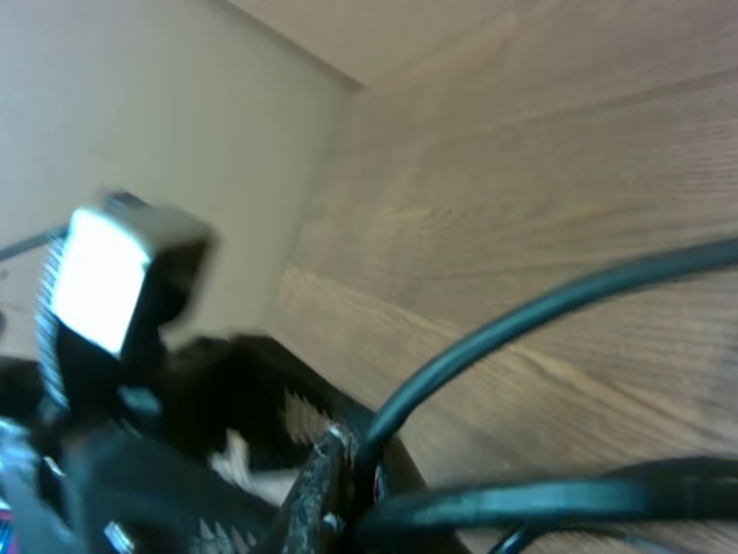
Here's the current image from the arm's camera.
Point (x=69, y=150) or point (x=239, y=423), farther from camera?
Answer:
point (x=69, y=150)
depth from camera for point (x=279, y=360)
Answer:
about 21.7 cm
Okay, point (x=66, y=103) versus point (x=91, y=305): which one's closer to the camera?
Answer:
point (x=91, y=305)
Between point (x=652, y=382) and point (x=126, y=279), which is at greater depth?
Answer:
point (x=652, y=382)
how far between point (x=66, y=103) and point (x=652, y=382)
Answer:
about 89.1 cm
